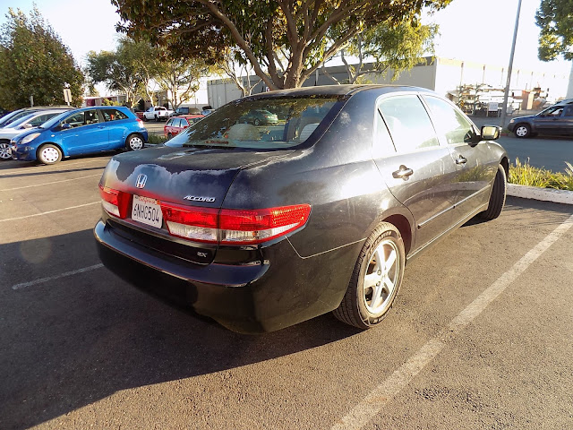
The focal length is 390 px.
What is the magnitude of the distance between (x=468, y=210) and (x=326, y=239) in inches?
94.8

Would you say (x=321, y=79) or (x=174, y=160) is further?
(x=321, y=79)

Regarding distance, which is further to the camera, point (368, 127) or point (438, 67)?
point (438, 67)

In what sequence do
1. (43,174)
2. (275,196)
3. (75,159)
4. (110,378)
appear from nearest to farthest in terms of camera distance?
(275,196) → (110,378) → (43,174) → (75,159)

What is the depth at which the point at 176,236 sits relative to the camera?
7.13ft

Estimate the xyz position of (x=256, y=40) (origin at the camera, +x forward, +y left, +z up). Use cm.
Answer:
(940, 73, 424)

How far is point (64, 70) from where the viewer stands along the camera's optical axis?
76.2 feet

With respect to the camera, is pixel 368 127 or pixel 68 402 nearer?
pixel 68 402

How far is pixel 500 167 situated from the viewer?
15.5 feet

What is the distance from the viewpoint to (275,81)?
9.58m

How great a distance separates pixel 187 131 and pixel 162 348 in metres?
1.75

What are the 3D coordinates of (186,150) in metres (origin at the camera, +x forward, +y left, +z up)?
(2.68, 0.69, 0.45)

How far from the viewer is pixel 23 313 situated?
3.09 metres

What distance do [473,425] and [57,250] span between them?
441 cm

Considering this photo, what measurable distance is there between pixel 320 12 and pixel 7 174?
9.26m

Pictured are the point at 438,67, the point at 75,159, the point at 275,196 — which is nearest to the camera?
the point at 275,196

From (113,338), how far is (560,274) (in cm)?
382

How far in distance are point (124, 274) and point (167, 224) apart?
60 centimetres

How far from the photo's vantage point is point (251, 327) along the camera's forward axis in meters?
2.09

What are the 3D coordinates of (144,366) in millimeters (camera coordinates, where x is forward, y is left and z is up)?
(2443, 899, -961)

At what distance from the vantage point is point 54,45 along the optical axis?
2312cm

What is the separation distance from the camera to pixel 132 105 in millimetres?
51250

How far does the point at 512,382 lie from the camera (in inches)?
87.2
